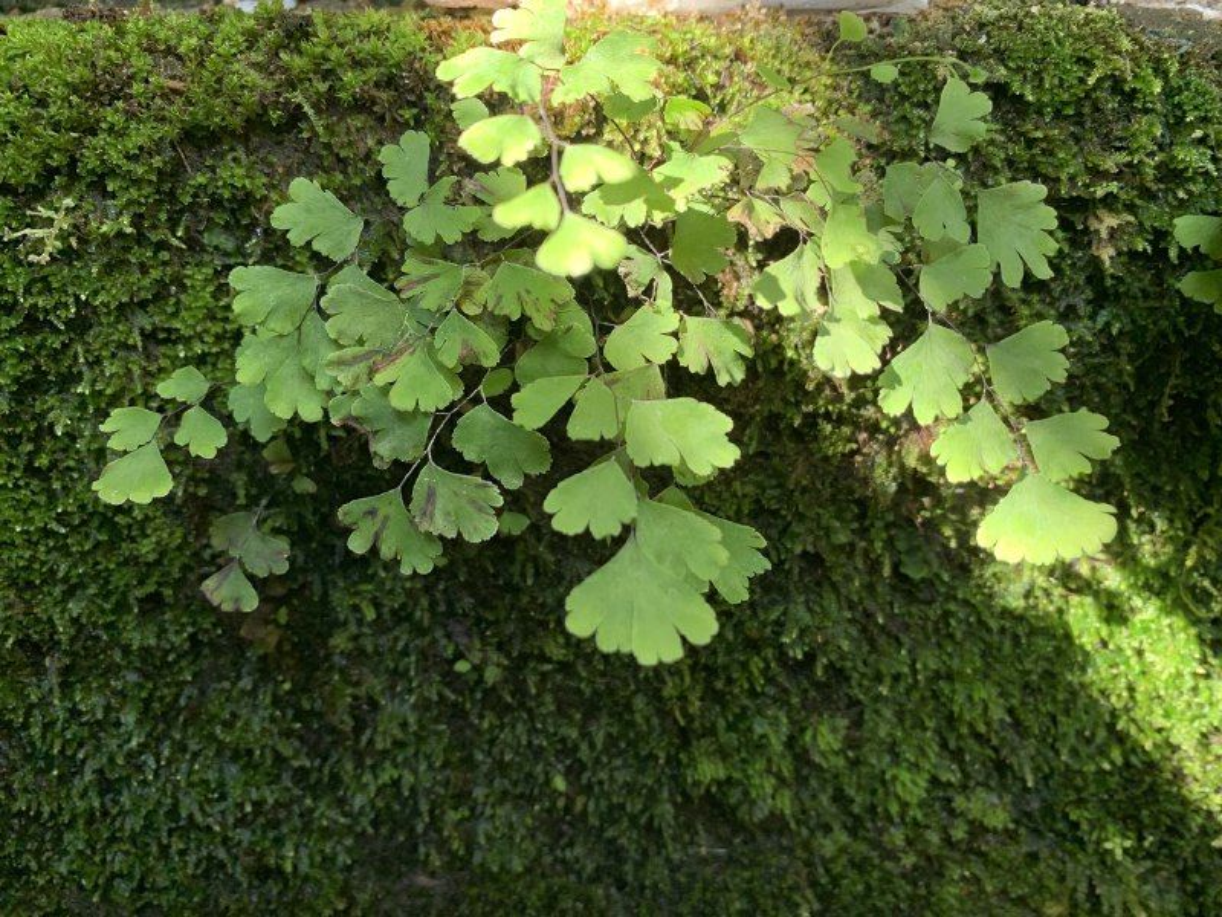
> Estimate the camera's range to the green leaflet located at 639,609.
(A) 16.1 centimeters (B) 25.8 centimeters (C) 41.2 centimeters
A
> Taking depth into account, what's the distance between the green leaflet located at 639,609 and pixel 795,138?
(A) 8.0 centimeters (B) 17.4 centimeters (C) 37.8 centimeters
A
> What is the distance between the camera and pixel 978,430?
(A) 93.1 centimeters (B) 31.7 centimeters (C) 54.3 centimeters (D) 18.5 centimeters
D
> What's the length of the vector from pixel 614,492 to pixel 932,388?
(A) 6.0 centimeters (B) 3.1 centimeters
A
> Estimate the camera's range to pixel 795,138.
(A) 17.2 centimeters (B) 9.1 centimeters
A
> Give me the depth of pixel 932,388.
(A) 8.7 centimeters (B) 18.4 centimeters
B
